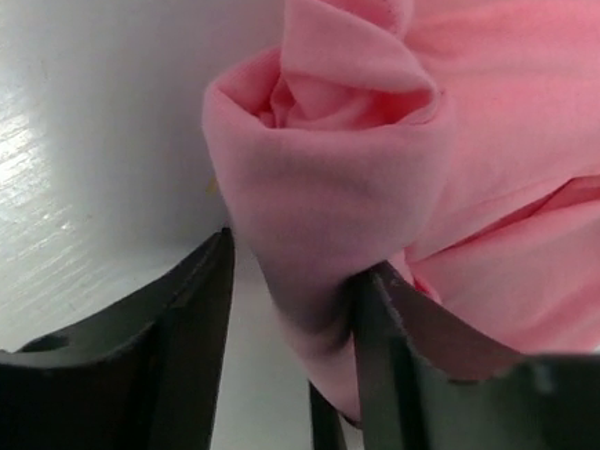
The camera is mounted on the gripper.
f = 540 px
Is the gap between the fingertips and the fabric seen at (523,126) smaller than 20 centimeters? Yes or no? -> Yes
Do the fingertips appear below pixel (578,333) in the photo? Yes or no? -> No
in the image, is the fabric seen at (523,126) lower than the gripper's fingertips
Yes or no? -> No
